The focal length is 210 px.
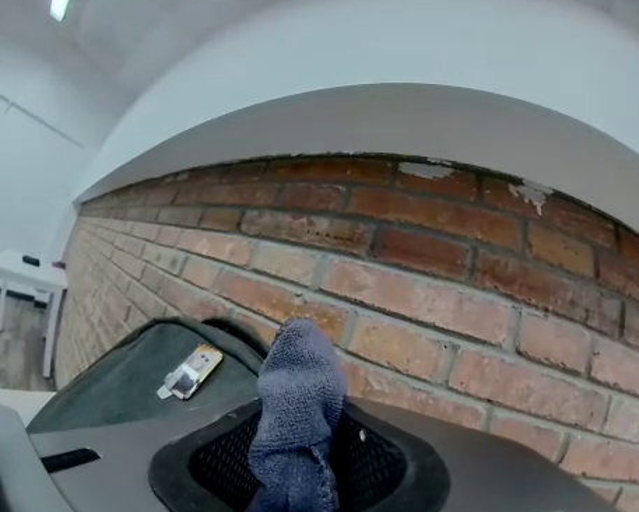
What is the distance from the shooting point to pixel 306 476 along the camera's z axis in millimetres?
58

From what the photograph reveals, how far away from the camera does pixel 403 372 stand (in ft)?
0.657

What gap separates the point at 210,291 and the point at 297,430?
0.333 meters

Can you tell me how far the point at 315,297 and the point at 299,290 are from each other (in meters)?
0.025

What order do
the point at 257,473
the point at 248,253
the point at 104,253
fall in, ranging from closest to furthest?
the point at 257,473, the point at 248,253, the point at 104,253

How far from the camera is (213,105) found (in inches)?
12.42

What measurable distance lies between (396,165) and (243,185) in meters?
0.284

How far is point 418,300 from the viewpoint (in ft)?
0.745

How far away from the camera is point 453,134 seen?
20.1 centimetres

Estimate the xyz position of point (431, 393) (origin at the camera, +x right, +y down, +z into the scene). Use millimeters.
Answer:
(122, 140, 182)

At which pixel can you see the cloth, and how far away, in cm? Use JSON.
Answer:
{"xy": [295, 413], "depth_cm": 6.4}

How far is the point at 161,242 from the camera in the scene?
46.6 cm

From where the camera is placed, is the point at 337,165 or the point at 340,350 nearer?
the point at 340,350

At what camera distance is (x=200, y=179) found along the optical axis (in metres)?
0.494

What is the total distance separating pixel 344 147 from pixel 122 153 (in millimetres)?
799

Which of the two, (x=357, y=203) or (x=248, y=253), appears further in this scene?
(x=248, y=253)

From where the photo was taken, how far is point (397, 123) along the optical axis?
0.720 feet

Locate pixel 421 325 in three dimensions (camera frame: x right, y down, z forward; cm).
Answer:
(11.4, 7.3, 21.5)
